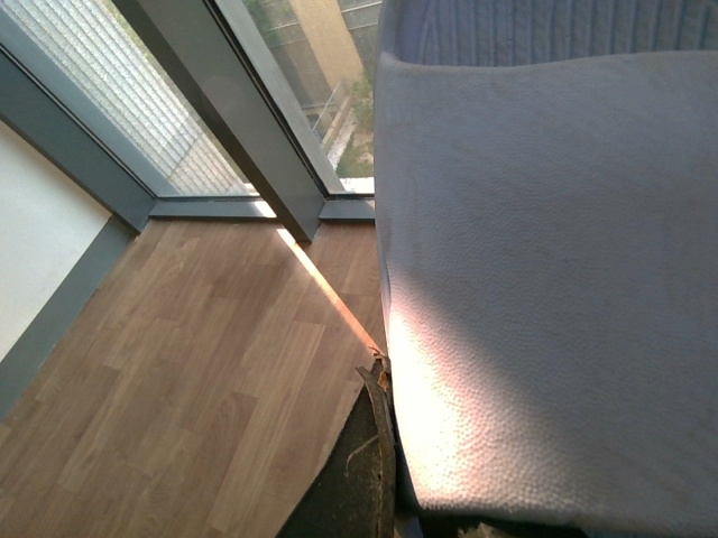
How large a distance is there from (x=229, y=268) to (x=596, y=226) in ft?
4.413

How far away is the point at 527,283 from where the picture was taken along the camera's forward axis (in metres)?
0.066

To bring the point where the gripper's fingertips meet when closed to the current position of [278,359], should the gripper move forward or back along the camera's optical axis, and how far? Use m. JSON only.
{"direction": "forward", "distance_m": 0.959}

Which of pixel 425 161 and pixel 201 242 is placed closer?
pixel 425 161

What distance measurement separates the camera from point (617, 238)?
0.067 meters

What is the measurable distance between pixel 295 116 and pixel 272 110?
5.7cm

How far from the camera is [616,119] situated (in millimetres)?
73

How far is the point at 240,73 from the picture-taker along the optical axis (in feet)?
3.178

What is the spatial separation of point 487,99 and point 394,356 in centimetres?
4.8

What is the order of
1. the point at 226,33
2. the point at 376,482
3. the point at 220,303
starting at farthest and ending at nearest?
1. the point at 220,303
2. the point at 226,33
3. the point at 376,482

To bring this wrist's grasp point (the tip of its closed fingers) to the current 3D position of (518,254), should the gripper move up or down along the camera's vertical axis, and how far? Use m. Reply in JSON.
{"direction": "up", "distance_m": 0.024}

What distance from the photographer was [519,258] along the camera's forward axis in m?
0.067

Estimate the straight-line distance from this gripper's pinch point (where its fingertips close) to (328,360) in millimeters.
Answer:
919

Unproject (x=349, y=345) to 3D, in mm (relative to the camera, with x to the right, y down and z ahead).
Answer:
(-19, 158, 1002)

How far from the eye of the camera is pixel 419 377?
0.068 metres

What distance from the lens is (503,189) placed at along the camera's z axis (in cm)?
7.1

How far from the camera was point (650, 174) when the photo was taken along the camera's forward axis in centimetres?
6.9

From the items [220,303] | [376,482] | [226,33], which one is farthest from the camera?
[220,303]

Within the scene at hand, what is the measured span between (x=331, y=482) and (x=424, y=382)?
1.9 cm

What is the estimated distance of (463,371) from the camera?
0.065 meters

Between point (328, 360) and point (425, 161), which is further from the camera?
point (328, 360)

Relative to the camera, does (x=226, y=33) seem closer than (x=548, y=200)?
No

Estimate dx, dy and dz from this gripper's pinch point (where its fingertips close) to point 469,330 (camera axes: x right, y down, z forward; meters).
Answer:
(0.008, -0.013, -0.035)

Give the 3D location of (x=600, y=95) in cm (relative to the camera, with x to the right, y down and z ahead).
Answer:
(4.1, -3.0, 7.5)

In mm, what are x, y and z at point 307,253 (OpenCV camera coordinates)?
(-140, -59, 1258)

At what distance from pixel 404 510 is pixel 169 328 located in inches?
52.88
